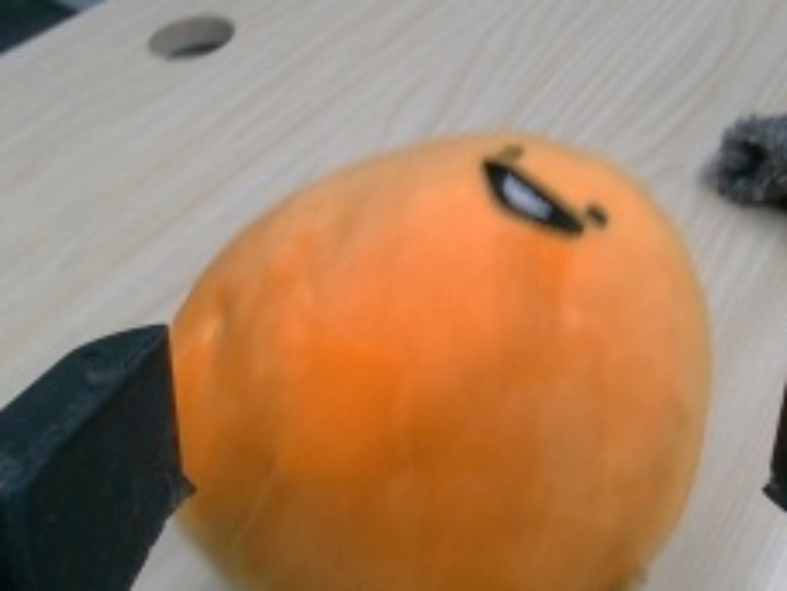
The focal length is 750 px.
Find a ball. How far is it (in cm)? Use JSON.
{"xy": [440, 419], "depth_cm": 13.7}
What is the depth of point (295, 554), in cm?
14.1
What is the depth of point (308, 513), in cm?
13.9
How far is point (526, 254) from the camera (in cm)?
15.0
